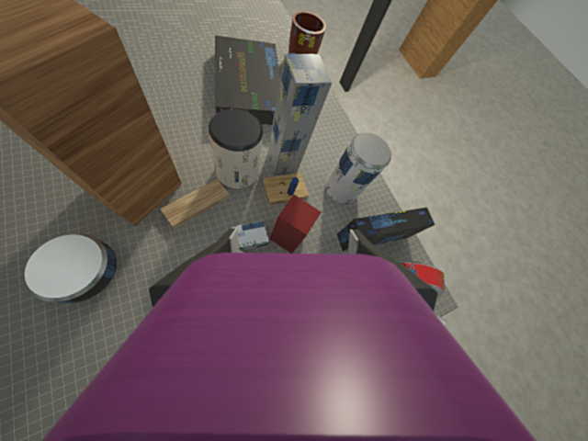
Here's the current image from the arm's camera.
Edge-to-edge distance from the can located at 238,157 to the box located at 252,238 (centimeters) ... 7 centimeters
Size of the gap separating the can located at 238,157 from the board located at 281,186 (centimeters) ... 1 centimeter
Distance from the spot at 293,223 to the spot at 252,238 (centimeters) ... 9 centimeters
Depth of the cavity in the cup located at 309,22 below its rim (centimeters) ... 8 centimeters
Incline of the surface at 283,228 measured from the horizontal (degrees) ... 90°
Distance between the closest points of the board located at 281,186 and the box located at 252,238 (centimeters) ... 4 centimeters
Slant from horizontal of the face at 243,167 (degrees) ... 90°
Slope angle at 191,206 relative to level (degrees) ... 0°
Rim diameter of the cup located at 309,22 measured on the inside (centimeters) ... 6 centimeters
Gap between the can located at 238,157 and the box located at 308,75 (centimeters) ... 3 centimeters
